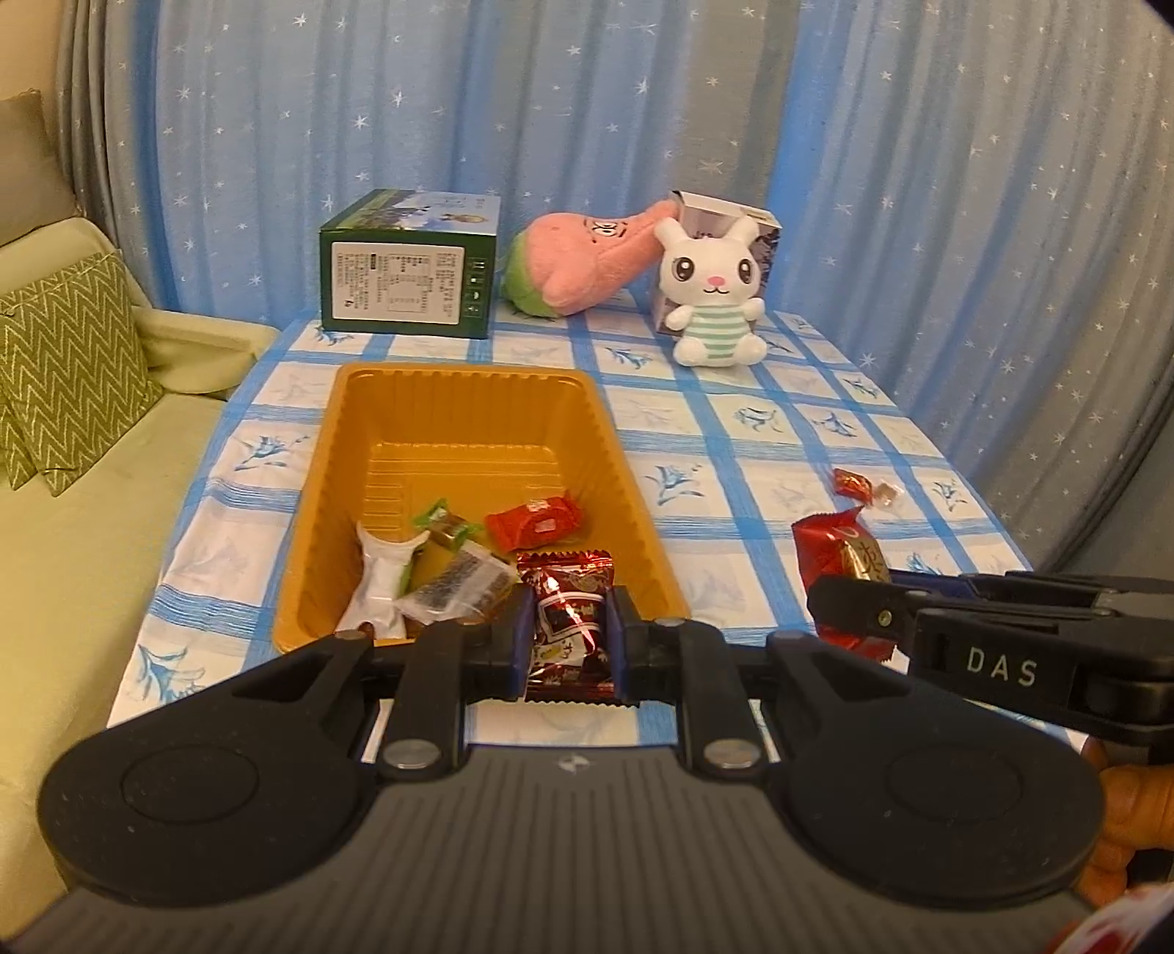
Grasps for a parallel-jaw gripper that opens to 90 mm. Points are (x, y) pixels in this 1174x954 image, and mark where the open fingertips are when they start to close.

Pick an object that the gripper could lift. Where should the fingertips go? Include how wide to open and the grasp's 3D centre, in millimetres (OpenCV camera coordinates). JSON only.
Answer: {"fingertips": [[828, 481], [876, 494]], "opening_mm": 59, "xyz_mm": [284, 24, 504]}

